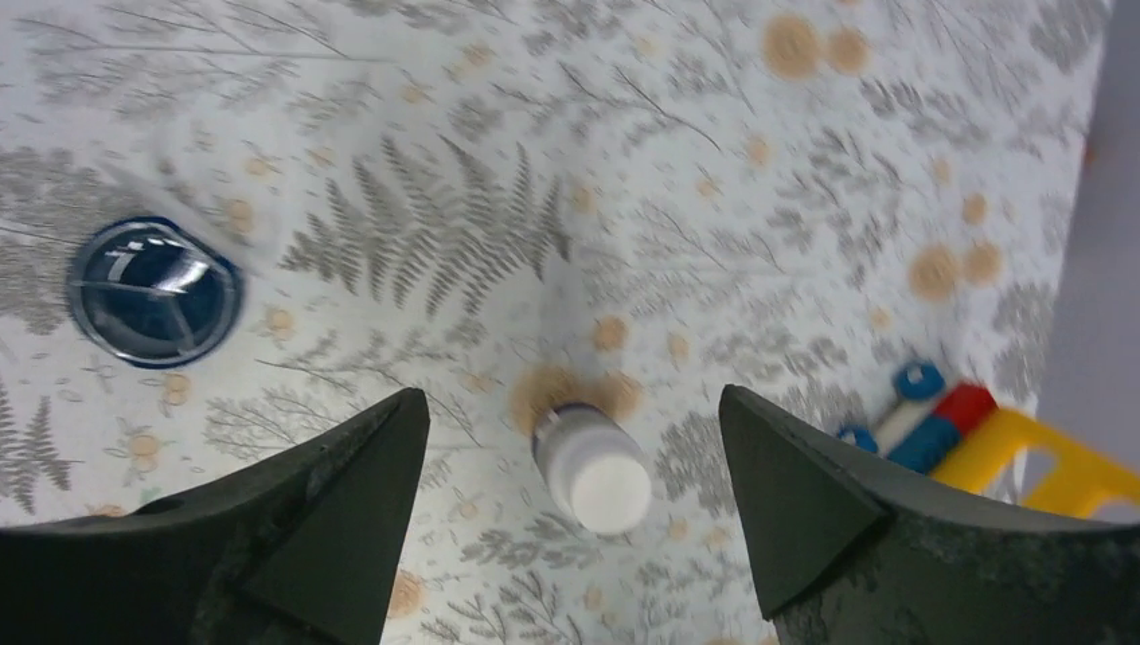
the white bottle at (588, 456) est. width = 1.9 inches
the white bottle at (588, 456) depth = 10.6 inches
